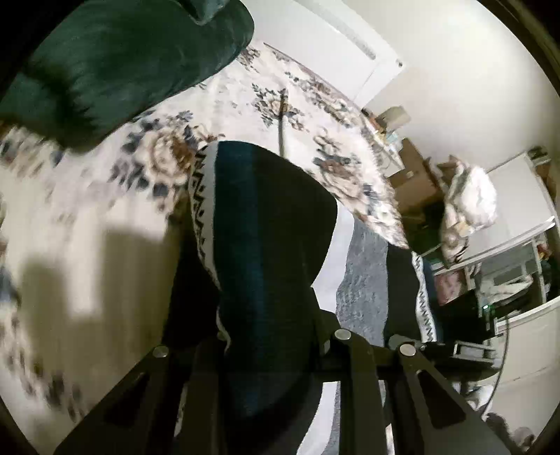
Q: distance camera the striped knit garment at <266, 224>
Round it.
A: 4 inches or so.
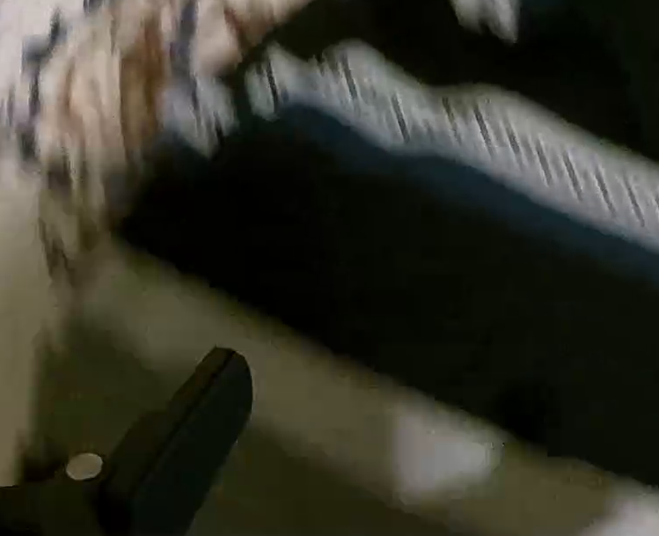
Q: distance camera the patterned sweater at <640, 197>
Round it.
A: 6 inches or so.
